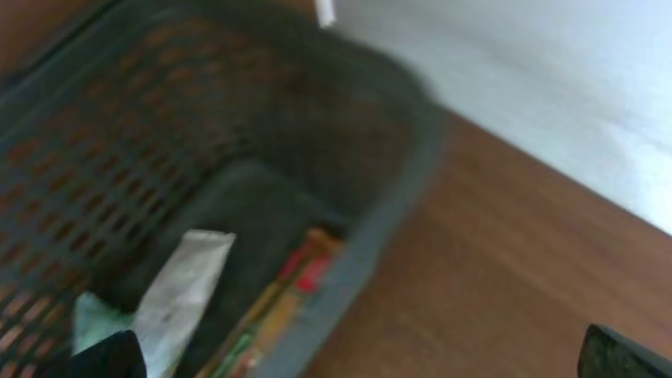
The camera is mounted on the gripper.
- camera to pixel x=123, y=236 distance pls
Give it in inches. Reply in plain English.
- Measured from the camera, pixel x=123, y=236 is 19.5 in away.
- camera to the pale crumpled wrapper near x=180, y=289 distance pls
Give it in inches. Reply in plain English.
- Measured from the camera, the pale crumpled wrapper near x=180, y=289 is 19.0 in away.
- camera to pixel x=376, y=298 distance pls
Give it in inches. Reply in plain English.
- Measured from the camera, pixel x=376, y=298 is 20.4 in away.
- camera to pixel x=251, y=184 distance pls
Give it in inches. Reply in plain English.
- Measured from the camera, pixel x=251, y=184 is 22.3 in away.
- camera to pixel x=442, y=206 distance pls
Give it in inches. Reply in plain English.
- Measured from the camera, pixel x=442, y=206 is 22.2 in away.
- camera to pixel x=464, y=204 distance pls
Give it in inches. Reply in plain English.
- Measured from the camera, pixel x=464, y=204 is 22.1 in away.
